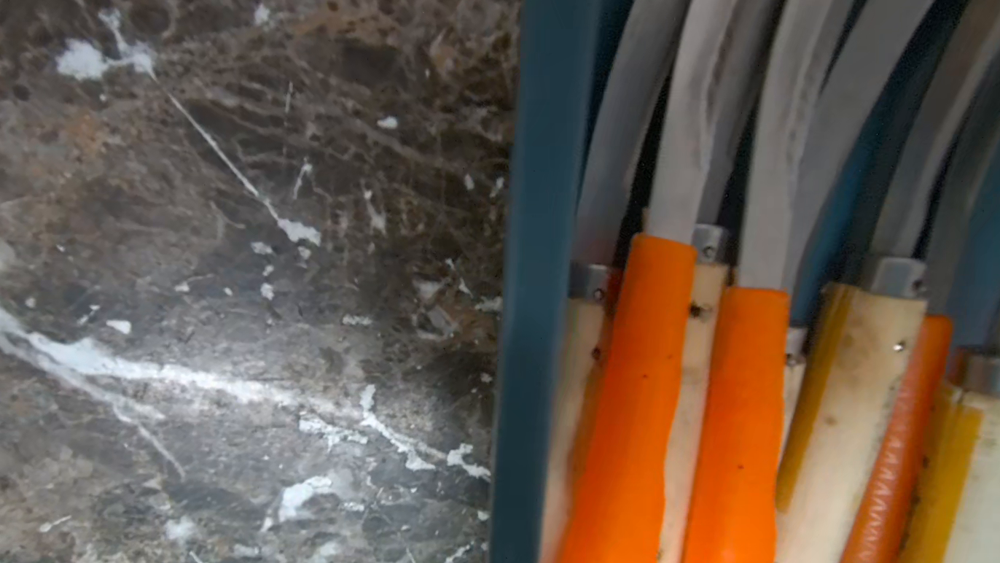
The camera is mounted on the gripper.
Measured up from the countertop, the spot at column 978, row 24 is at 2.0 centimetres.
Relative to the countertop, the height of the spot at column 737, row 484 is 3.9 centimetres.
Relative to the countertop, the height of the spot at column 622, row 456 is 4.1 centimetres.
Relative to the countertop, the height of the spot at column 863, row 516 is 2.8 centimetres.
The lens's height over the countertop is 13.2 centimetres.
